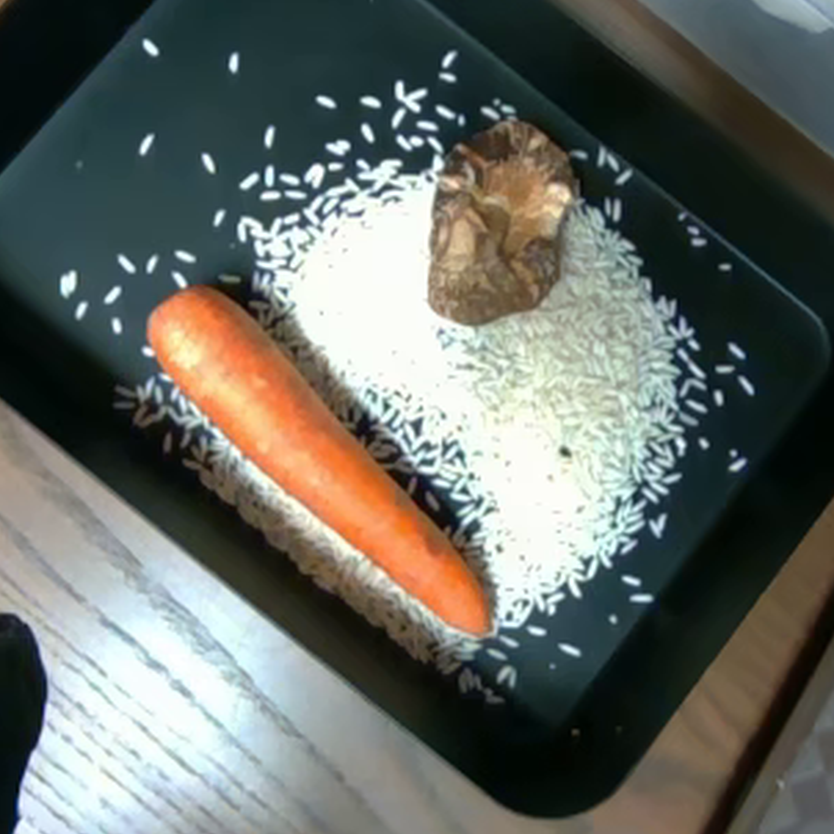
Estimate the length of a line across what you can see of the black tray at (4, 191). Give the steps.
True size ≈ 19.3 cm
Edge pixels: (182, 543), (591, 38)
Size in the image = √((591 - 182)² + (543 - 38)²) = 650 px
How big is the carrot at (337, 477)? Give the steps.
True size ≈ 13.4 cm
Edge pixels: (163, 303), (487, 627)
Size in the image = √((487 - 163)² + (627 - 303)²) = 458 px
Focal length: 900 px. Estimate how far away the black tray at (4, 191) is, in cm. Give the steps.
Distance from the camera = focal length · true size / size in the image = 900 · 19.3 / 650 = 26.7 cm
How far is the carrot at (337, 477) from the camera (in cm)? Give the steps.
Distance from the camera = focal length · true size / size in the image = 900 · 13.4 / 458 = 26.3 cm
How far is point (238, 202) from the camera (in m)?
0.287
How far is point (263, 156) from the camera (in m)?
0.289
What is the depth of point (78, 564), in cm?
27.7
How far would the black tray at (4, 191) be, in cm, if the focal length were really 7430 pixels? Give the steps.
Distance from the camera = focal length · true size / size in the image = 7430 · 19.3 / 650 = 220.6 cm
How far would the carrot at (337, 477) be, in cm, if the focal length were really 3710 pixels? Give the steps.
Distance from the camera = focal length · true size / size in the image = 3710 · 13.4 / 458 = 108.5 cm
